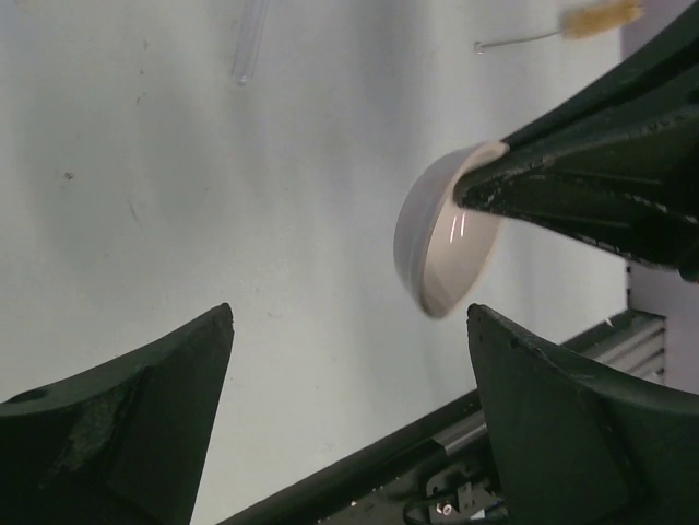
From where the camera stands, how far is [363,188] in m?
0.322

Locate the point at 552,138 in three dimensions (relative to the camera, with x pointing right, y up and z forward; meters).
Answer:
(0.069, 0.044, 0.147)

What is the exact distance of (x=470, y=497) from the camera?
0.406 metres

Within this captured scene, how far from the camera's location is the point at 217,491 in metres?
0.297

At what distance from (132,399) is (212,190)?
20.7cm

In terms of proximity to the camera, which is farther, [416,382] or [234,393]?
[416,382]

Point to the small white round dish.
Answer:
[442, 246]

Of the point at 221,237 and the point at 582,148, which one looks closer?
the point at 582,148

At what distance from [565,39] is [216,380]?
449mm

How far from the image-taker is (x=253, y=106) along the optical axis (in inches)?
10.86

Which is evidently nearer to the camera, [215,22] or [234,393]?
[215,22]

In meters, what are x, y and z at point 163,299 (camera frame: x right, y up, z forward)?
(-0.118, -0.021, 0.264)

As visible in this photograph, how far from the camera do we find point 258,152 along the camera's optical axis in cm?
28.1

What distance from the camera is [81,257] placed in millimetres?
240

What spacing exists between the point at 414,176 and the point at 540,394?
0.271 meters

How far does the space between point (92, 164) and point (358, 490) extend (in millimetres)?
315

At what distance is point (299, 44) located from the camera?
0.935ft

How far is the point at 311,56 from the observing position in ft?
0.952
